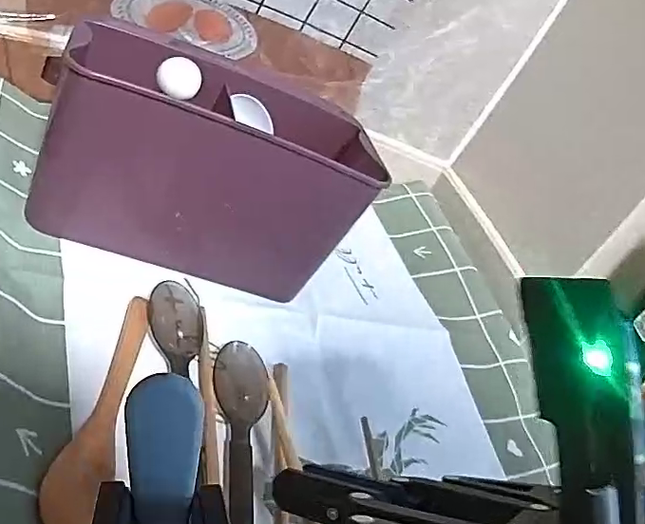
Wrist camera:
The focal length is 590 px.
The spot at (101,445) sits 22.5 cm from the camera.
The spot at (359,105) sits 52.4 cm from the camera.
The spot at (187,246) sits 32.8 cm from the camera.
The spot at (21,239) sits 28.6 cm from the camera.
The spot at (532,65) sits 53.8 cm from the camera.
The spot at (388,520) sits 18.9 cm from the camera.
